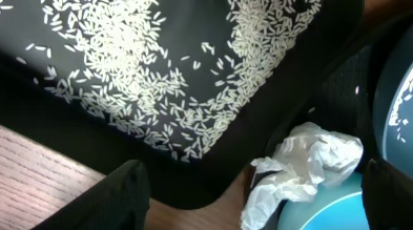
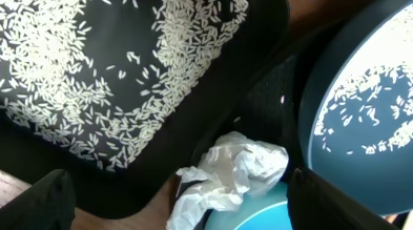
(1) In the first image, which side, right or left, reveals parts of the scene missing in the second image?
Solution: left
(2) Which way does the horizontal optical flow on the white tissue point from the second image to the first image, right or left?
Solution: right
